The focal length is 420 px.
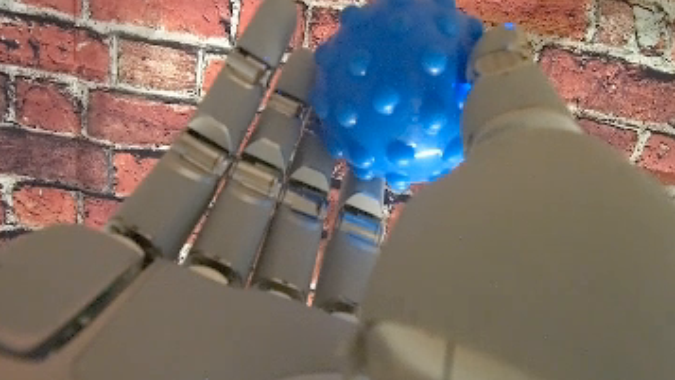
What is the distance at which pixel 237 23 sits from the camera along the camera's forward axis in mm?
529

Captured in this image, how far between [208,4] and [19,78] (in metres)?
0.26

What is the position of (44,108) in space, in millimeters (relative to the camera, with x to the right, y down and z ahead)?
(-384, -98, 523)

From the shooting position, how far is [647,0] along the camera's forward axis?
540mm

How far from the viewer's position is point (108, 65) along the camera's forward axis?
0.52 metres

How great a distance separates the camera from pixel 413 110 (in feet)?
0.40

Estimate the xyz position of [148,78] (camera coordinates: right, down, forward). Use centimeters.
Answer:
(-24.5, -13.2, 52.6)

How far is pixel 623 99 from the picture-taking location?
54.6 centimetres

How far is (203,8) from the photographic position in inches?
20.23

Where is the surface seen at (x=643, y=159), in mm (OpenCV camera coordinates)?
(379, -34, 554)

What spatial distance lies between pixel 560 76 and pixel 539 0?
0.09 meters

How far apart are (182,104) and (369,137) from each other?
18.81 inches

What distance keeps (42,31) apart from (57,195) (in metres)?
0.20

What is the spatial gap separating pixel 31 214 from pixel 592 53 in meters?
0.76

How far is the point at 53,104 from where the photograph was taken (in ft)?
1.72

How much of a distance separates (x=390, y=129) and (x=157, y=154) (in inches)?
20.00

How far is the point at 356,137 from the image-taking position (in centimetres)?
12.8

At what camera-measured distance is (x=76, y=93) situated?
1.718 ft
